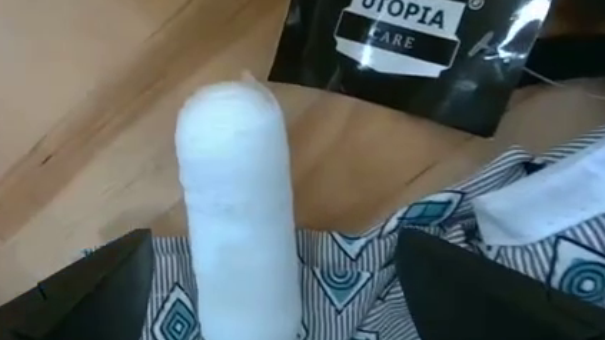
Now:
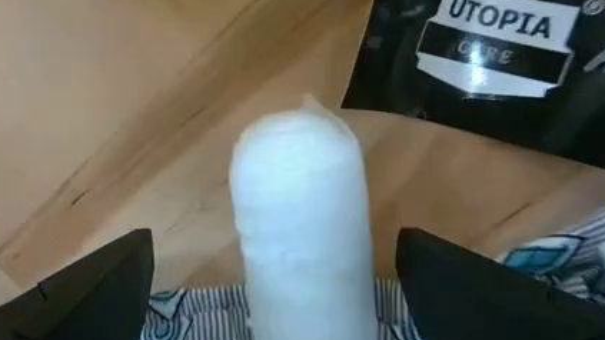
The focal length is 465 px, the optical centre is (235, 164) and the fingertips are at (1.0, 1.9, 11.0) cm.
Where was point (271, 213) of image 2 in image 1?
[208, 167]
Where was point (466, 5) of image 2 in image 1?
out of view
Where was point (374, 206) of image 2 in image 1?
[297, 163]
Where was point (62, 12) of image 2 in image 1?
out of view
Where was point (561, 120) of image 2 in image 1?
[450, 96]
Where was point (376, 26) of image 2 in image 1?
[297, 13]
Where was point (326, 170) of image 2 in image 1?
[249, 130]
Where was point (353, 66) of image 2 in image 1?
[277, 45]
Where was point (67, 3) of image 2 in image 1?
out of view
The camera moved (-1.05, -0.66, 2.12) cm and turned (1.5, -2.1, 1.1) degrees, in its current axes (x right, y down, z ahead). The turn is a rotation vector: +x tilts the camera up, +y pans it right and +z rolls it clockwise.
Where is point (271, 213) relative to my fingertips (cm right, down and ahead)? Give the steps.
Same point in image 1: (208, 167)
Lens distortion: small
With the camera's turn undone = (208, 167) rotated by (-1.5, 2.1, -1.1) degrees = (225, 180)
Parallax in x = 225 - 271 = -46 px
Pixels from centre = 225 - 235 = -10 px
Depth = (focal length * move right - pixels from centre * move ahead) / parallax = (465 * (-1.05) - (-10) * 2.12) / (-46) = (-488.25 - (-21.2)) / (-46) = -467.05 / (-46) = 10.2 cm
Right of the camera = (x - centre x) * depth / focal length = (271 - 235) * 10.2 / 465 = 0.8 cm
Down from the camera = (y - centre y) * depth / focal length = (213 - 164) * 10.2 / 465 = 1.1 cm
Offset = (right, down, depth) - fingertips = (0.8, 1.1, 10.2) - (1.0, 1.9, 11.0) = (-0.2, -0.8, -0.8) cm
If I closed now, would that point be between the fingertips? maybe
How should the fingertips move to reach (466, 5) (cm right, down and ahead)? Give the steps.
Same point in image 1: out of view, so can't triangulate
Depth by eye ≈ 10.4 cm
Right of the camera = (x - centre x) * depth / focal length = (466 - 235) * 10.4 / 465 = 5.2 cm
Down from the camera = (y - centre y) * depth / focal length = (5 - 164) * 10.4 / 465 = -3.6 cm
Offset = (right, down, depth) - fingertips = (5.2, -3.6, 10.4) - (1.0, 1.9, 11.0) = (4.2, -5.5, -0.6) cm
If I closed now, would that point be between the fingertips? no
